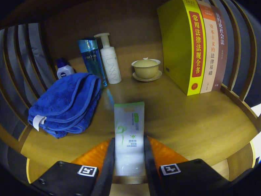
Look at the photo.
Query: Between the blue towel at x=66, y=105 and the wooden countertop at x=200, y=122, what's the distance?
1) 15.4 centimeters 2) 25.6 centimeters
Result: 2
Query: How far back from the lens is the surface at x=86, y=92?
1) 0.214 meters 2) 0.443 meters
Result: 1
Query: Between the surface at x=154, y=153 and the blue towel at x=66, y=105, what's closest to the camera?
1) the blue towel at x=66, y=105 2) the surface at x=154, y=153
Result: 2
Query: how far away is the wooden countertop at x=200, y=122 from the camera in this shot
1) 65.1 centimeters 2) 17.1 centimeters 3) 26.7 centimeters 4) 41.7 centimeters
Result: 2
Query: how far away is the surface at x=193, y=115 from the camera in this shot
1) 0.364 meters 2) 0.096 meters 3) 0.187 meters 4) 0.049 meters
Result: 3
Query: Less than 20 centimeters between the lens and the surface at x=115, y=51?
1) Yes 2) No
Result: 2
